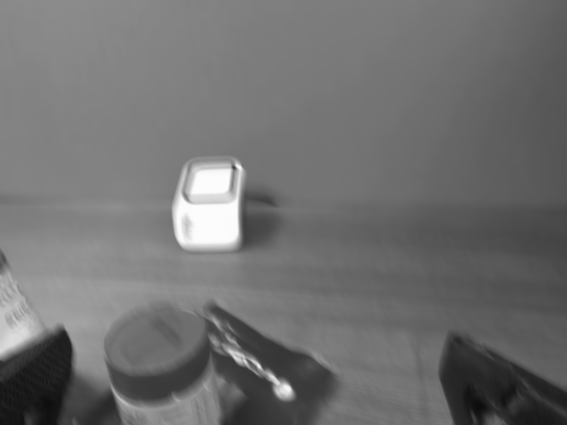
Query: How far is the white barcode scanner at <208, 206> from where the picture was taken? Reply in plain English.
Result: Close to 50.3cm.
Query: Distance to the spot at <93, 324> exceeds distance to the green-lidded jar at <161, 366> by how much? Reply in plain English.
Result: Roughly 17.1cm.
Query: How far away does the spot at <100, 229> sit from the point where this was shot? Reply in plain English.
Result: 58.8cm or so.
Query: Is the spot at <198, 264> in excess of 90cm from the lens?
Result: no
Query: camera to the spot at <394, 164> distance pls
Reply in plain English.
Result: Roughly 59.8cm.
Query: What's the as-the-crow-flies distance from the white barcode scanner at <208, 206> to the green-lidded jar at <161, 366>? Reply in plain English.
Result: Roughly 30.5cm.
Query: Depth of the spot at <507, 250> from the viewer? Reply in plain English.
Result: Close to 48.9cm.
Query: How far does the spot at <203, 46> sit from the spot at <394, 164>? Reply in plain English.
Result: My estimate is 33.5cm.
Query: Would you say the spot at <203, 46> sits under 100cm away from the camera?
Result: yes
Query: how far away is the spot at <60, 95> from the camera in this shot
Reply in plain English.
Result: 61.2cm or so.
